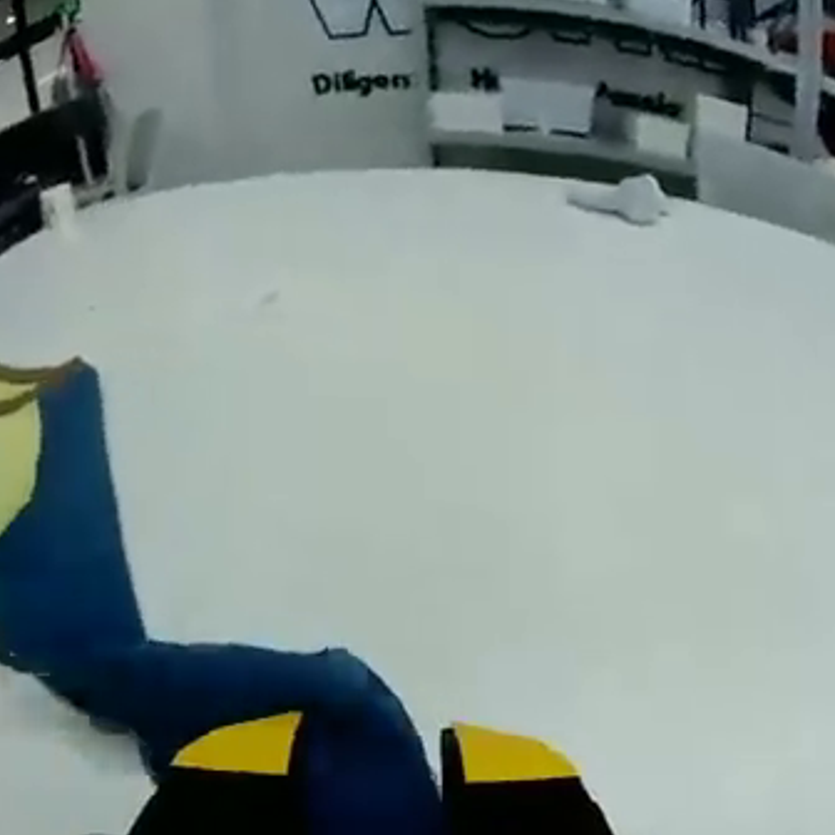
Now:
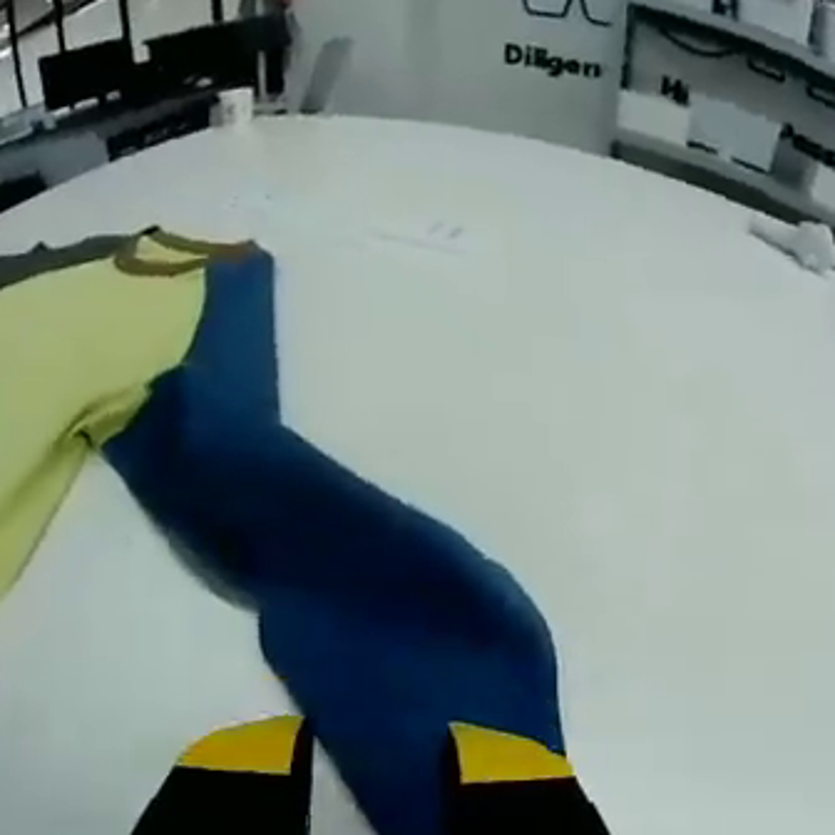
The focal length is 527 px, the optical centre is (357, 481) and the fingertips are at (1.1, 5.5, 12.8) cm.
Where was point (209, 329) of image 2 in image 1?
[49, 463]
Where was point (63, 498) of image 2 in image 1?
out of view
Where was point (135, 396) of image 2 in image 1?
out of view
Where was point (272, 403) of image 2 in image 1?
[114, 530]
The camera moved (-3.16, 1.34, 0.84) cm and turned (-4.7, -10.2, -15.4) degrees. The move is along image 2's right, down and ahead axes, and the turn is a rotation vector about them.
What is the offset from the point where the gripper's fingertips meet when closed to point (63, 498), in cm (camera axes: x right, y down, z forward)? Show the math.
Match in image 1: out of view, so can't triangulate
Estimated depth ≈ 20.8 cm
Right of the camera ≈ -13.1 cm
Down from the camera ≈ 0.7 cm
From the fingertips = (right, down, depth) - fingertips = (-13.1, 0.7, 20.8) - (1.1, 5.5, 12.8) = (-14.2, -4.8, 8.0) cm
Would closing now pinch that exact spot? no
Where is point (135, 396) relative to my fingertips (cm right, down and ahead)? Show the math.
Match in image 1: out of view, so can't triangulate
Estimated depth ≈ 23.3 cm
Right of the camera ≈ -10.6 cm
Down from the camera ≈ -4.1 cm
From the fingertips = (right, down, depth) - fingertips = (-10.6, -4.1, 23.3) - (1.1, 5.5, 12.8) = (-11.7, -9.6, 10.5) cm
Would closing now pinch that exact spot? no
